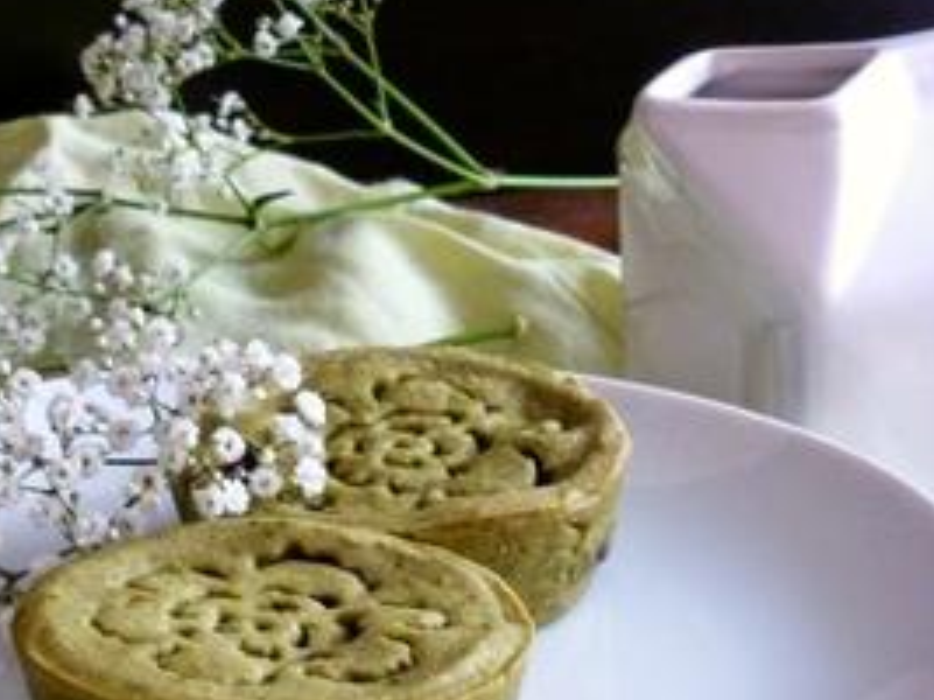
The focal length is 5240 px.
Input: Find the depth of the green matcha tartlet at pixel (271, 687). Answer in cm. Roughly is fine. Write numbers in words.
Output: Seventy-seven centimetres
